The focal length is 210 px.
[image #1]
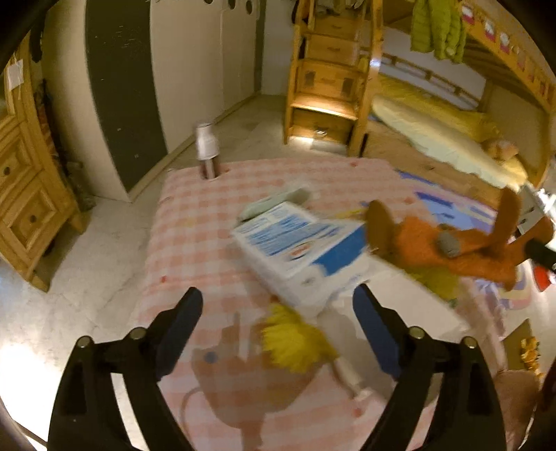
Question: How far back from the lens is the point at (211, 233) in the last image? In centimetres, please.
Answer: 25.5 centimetres.

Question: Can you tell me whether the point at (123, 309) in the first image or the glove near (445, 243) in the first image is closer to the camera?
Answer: The glove near (445, 243) in the first image.

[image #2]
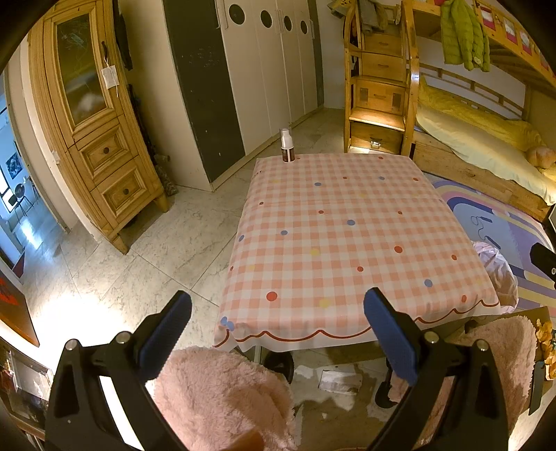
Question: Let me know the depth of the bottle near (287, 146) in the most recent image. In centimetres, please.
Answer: 51.8 centimetres.

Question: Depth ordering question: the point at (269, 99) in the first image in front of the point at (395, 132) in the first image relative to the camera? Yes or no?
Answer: No.

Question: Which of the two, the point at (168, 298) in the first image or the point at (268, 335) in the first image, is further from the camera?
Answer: The point at (168, 298) in the first image.

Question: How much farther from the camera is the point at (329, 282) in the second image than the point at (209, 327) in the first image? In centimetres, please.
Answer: 11.1 centimetres.

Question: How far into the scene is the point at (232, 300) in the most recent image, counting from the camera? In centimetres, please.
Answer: 29.8 centimetres.

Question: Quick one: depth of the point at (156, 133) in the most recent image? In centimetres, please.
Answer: 108.7 centimetres.

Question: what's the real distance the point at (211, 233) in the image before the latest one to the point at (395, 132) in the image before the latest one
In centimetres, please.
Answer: 126.6 centimetres.

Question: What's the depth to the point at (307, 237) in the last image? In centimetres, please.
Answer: 35.9 centimetres.

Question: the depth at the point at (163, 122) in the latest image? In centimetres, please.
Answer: 100.2 centimetres.

